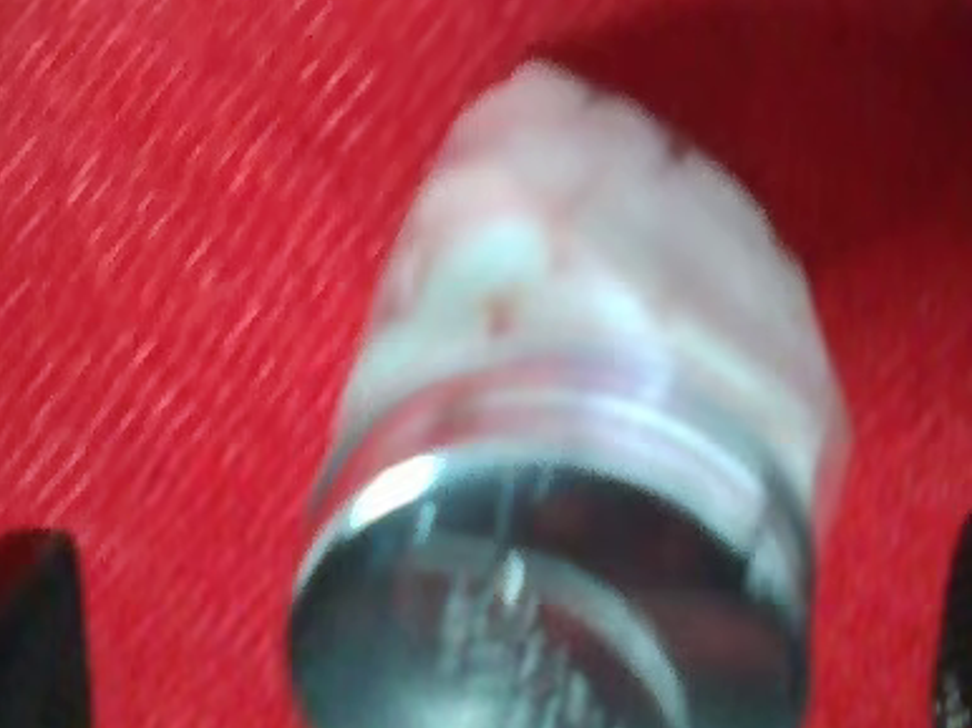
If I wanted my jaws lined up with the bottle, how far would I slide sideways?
right by 0.1 centimetres
